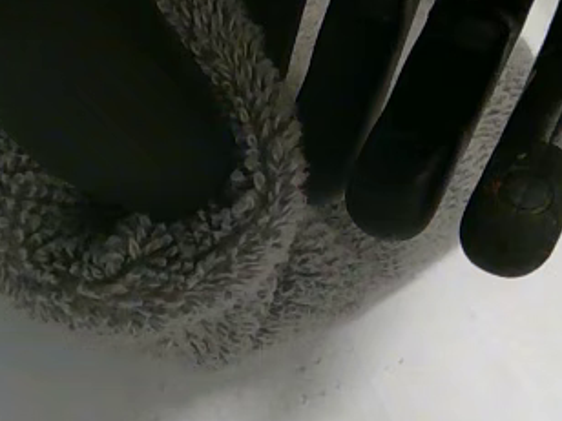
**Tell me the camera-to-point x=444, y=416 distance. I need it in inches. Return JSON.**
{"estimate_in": 7.6}

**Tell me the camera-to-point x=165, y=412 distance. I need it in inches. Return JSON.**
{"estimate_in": 5.4}

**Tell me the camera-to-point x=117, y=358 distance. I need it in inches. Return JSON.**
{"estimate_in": 5.4}

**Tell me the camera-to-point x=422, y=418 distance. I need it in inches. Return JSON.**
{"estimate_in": 7.3}

